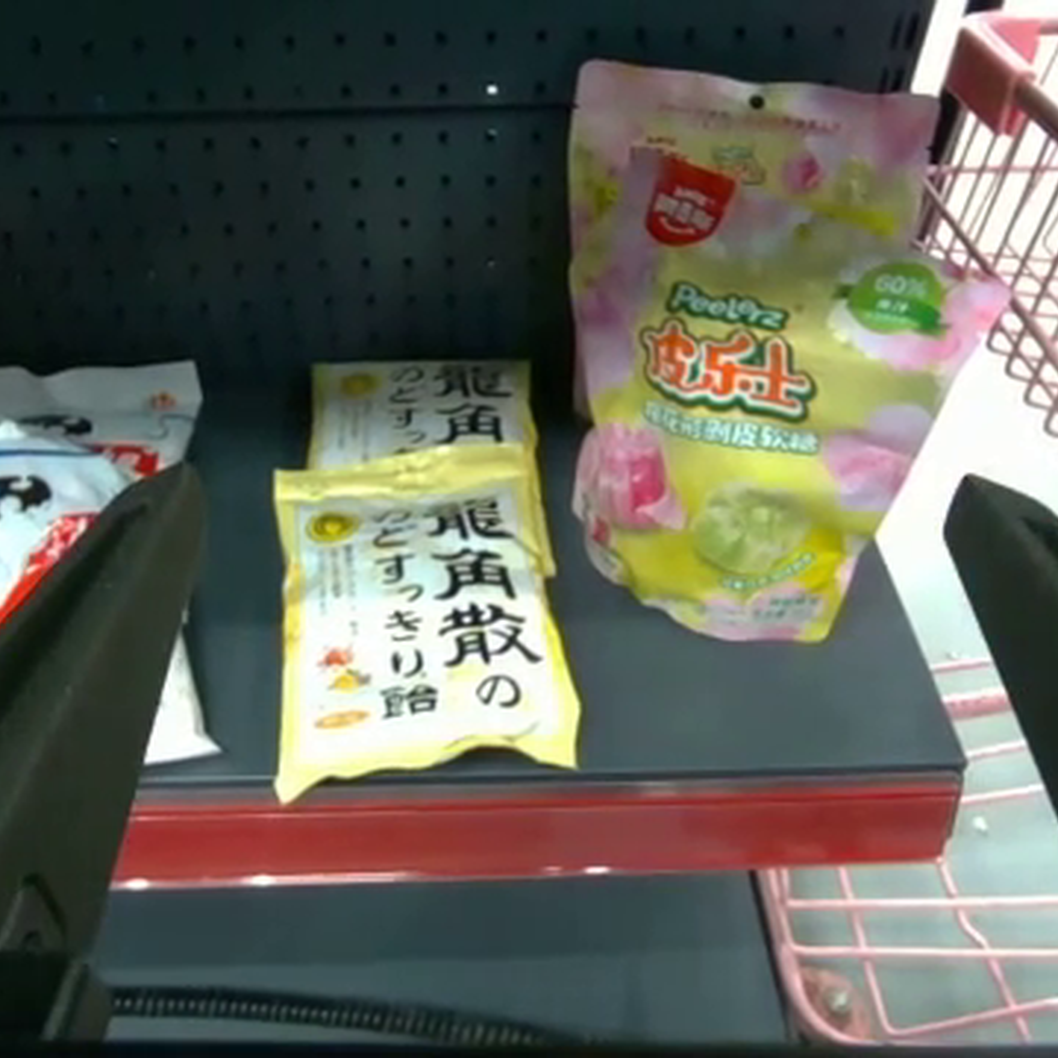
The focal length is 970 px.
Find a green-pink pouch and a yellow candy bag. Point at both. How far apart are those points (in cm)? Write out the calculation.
Green-pink pouch: pixel (750, 351), depth ≈ 37.3 cm
Yellow candy bag: pixel (418, 636), depth ≈ 41.6 cm
Offset across the image ≈ 17.4 cm
Depth offset = 41.6 − 37.3 = 4.3 cm
Distance = √(offset across the image² + depth offset²) = √(17.4² + 4.3²) = 17.9 cm
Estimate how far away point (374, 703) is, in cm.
39.2
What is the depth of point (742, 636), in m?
0.45
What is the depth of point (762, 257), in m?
0.38
